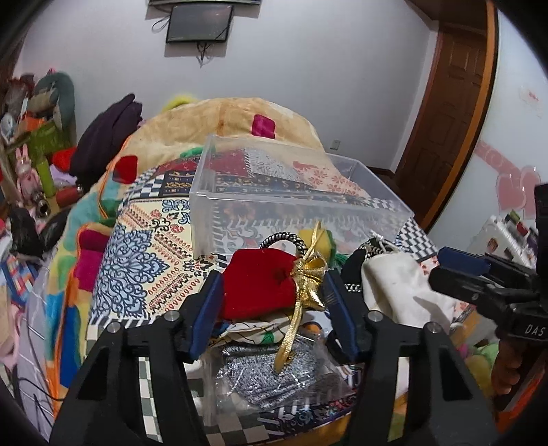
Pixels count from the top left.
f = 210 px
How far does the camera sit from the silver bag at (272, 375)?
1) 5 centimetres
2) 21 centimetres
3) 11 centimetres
3)

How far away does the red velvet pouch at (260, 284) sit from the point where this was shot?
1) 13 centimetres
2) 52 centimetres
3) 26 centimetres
1)

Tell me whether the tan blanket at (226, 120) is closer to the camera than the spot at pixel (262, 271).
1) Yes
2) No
2)

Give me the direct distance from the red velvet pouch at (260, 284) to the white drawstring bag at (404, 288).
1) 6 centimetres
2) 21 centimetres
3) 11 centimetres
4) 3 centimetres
3)

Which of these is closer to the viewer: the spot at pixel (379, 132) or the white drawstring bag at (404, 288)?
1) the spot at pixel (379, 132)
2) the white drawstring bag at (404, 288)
2)

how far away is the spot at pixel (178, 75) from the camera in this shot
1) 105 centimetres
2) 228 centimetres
1)

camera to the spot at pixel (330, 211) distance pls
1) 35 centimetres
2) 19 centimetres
2)

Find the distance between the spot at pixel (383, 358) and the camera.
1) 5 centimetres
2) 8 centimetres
1)

